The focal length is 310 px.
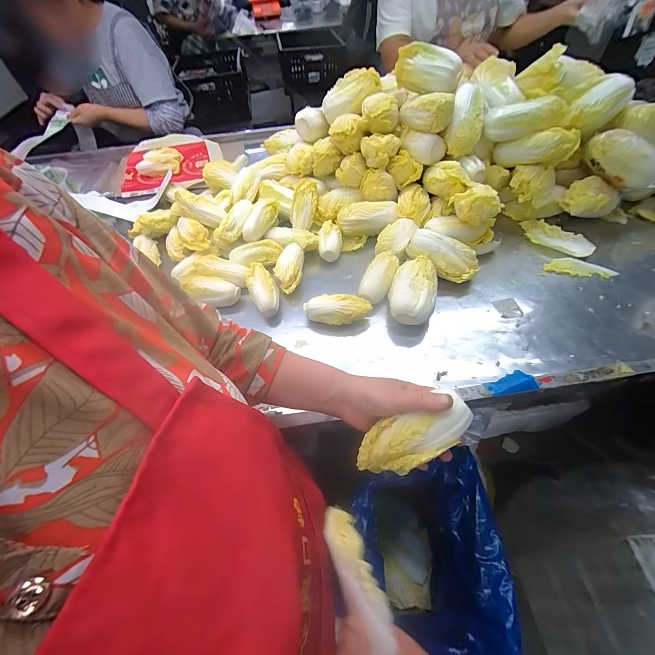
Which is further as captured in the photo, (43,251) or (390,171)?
(390,171)

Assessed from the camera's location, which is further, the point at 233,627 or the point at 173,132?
the point at 173,132

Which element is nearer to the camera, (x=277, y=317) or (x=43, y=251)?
(x=43, y=251)

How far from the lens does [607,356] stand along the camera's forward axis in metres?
0.481

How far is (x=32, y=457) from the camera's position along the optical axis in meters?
0.131

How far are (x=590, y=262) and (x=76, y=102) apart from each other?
1.575 meters

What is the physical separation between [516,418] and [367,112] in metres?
0.834

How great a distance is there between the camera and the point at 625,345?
49.3cm

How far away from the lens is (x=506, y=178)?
26.15 inches

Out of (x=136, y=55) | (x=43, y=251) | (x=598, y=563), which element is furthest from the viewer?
(x=136, y=55)

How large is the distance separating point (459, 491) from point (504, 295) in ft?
1.251

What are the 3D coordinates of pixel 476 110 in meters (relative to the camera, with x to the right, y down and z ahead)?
(0.294, -0.428, 0.607)

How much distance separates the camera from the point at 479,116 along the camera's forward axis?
0.610m

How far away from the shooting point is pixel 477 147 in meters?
0.657

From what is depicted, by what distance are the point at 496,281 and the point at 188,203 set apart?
0.655 metres

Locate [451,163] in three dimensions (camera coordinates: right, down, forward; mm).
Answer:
(242, -321, 605)

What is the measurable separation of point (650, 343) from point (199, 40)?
246.9cm

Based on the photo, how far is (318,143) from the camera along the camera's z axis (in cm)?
72.4

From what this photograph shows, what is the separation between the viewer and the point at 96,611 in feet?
0.406

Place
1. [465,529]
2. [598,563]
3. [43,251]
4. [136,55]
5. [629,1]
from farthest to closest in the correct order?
[136,55], [629,1], [598,563], [465,529], [43,251]

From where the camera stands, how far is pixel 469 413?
0.314 m

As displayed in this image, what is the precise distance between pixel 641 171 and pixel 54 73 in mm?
1686

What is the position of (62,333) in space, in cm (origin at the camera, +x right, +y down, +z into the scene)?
(-12.8, 0.3, 14.9)
